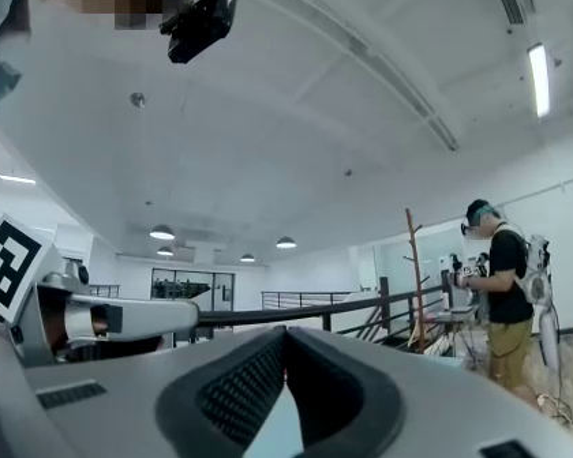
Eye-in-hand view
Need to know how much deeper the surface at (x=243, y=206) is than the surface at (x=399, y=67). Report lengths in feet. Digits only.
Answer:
12.1
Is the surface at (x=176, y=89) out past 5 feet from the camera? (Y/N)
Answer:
Y.
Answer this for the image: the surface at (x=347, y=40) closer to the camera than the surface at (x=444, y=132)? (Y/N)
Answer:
Y.
